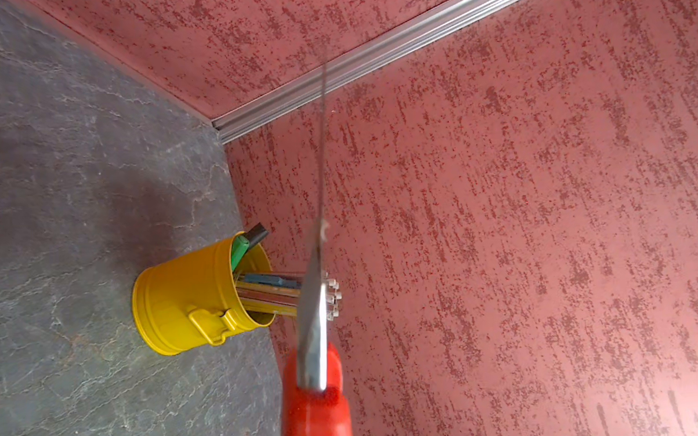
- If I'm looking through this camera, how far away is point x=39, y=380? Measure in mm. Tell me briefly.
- Approximately 253 millimeters.
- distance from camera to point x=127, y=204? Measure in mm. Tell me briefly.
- It's about 403 millimeters away.
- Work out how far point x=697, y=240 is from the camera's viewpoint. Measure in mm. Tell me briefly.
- About 578 millimeters.
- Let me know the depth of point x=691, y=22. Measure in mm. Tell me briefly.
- Point x=691, y=22 sits about 610 millimeters away.
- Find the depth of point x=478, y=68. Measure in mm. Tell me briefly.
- Maybe 664 millimeters.
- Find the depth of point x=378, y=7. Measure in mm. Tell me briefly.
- It's about 601 millimeters away.
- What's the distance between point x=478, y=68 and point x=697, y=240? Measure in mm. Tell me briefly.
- I get 374 millimeters.
